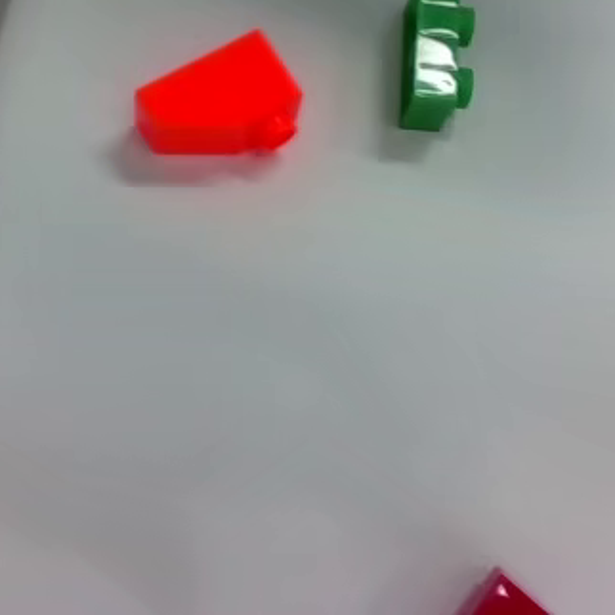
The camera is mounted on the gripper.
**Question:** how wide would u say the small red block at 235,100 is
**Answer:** 2.2 centimeters

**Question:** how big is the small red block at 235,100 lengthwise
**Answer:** 3.3 centimeters

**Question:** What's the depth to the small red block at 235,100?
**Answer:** 24.6 centimeters

